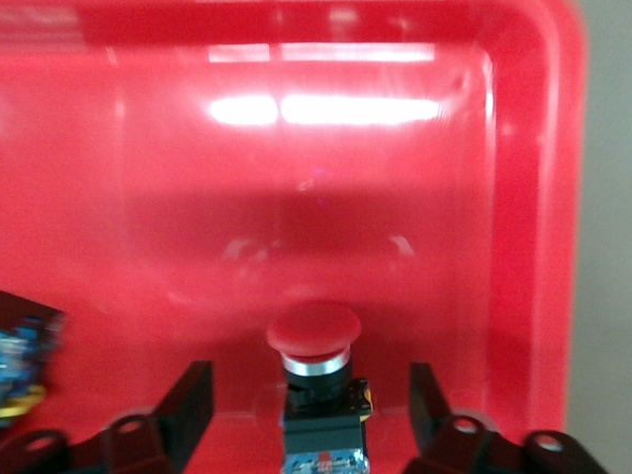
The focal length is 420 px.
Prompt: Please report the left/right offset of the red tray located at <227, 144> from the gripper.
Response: Best guess: 37 mm left.

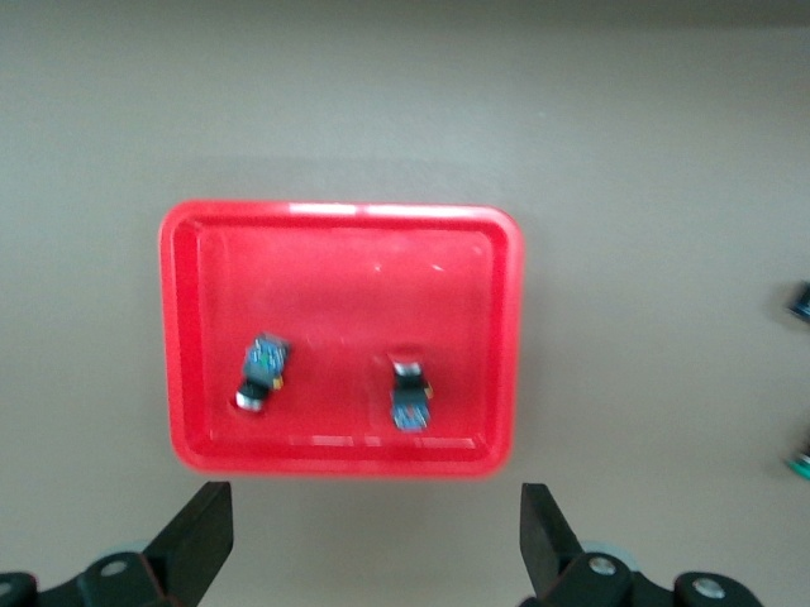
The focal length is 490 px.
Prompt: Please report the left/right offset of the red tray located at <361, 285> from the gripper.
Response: Best guess: 37 mm left.

